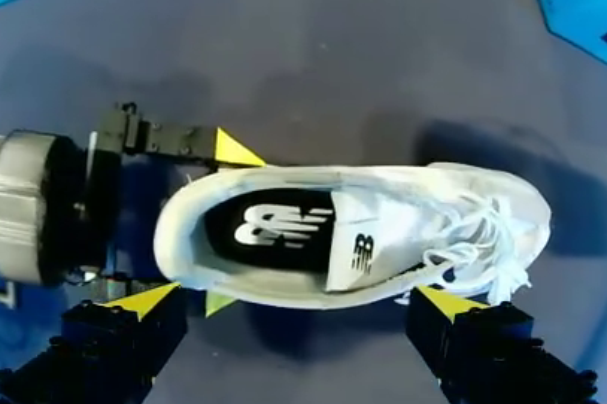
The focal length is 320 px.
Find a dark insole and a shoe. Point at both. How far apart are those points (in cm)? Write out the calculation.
Dark insole: pixel (267, 227), depth: about 19.9 cm
Shoe: pixel (297, 237), depth: about 20.2 cm
Offset across the image: about 2.0 cm
Depth offset = 20.2 - 19.9 = 0.3 cm
Distance = sqrt(offset across the image^2 + depth offset^2) = sqrt(2.0^2 + 0.3^2) = 2.0 cm
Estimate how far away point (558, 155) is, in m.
0.260
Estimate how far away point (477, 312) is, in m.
0.071
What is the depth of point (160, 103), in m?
0.239
